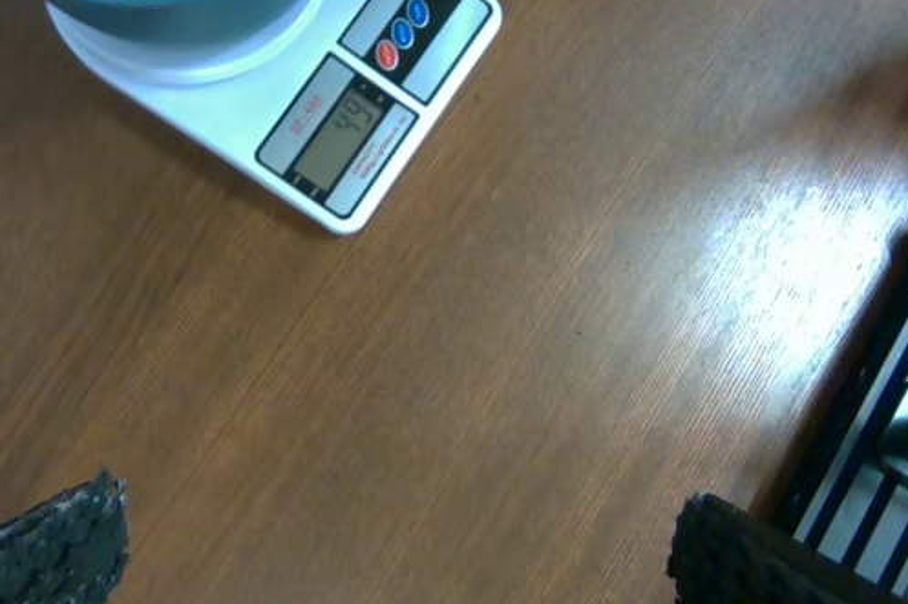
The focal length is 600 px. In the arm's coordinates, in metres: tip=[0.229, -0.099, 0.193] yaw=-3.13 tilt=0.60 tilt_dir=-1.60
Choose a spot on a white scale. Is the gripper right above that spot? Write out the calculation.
White scale: pixel (313, 101)
Going straight down, the gripper lands at: (397, 435)
Gap right in the picture ≈ -0.043 m
Gap up in the picture ≈ 0.166 m
Picture right, in the arm's axes = (cos(yaw), sin(yaw)) = (cos(-3.13), sin(-3.13)) = (-1.000, -0.012)
Picture up, in the arm's axes = (-sin(yaw), cos(yaw)) = (0.012, -1.000)
Move = gap right × picture right + gap up × picture up = -0.043 × (-1.000, -0.012) + 0.166 × (0.012, -1.000) = (0.045, -0.165) m
New position = tip + move = (0.229, -0.099) + (0.045, -0.165) = (0.274, -0.264) m
Length of the move = √(0.045² + (-0.165)²) = 0.171 m
Lined up (within 0.02 m)? 0.171 ≥ 0.02, so no
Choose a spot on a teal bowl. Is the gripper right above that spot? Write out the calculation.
Teal bowl: pixel (216, 15)
Going straight down, the gripper lands at: (397, 435)
Gap right in the picture ≈ -0.075 m
Gap up in the picture ≈ 0.172 m
Picture right, in the arm's axes = (cos(yaw), sin(yaw)) = (cos(-3.13), sin(-3.13)) = (-1.000, -0.012)
Picture up, in the arm's axes = (-sin(yaw), cos(yaw)) = (0.012, -1.000)
Move = gap right × picture right + gap up × picture up = -0.075 × (-1.000, -0.012) + 0.172 × (0.012, -1.000) = (0.077, -0.171) m
New position = tip + move = (0.229, -0.099) + (0.077, -0.171) = (0.306, -0.270) m
Length of the move = √(0.077² + (-0.171)²) = 0.188 m
Lined up (within 0.02 m)? 0.188 ≥ 0.02, so no
